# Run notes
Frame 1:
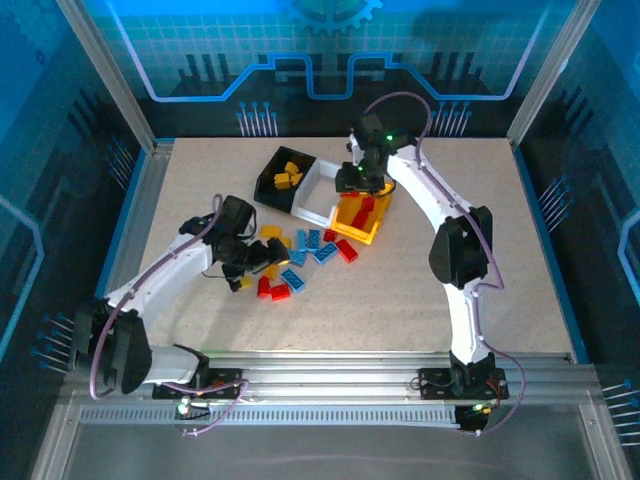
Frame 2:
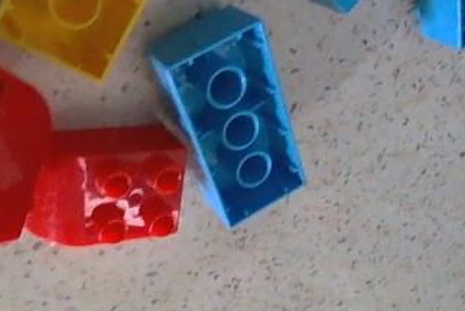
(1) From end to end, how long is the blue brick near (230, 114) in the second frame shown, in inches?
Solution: 2.6
